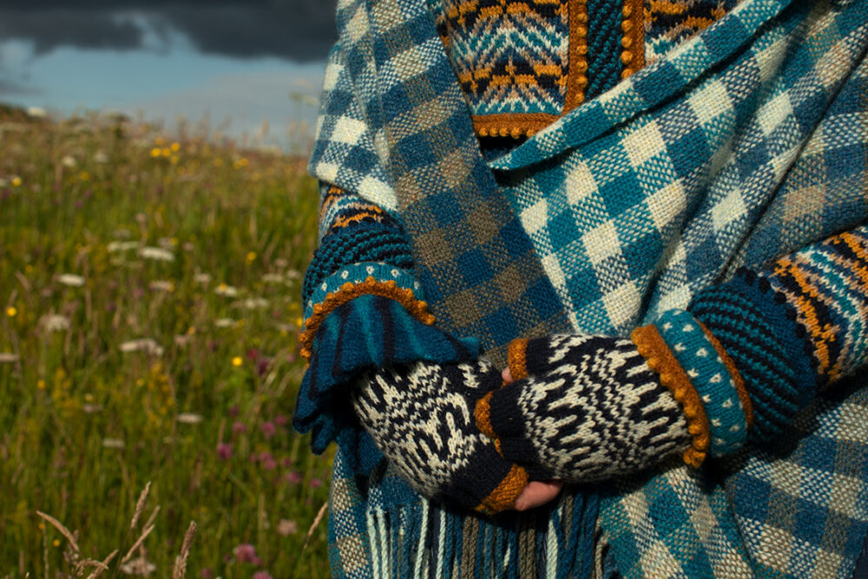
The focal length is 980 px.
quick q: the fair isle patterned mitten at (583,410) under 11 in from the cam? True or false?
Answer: False
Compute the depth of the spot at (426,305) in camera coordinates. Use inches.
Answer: 31.3
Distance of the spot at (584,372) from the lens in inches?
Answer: 28.0
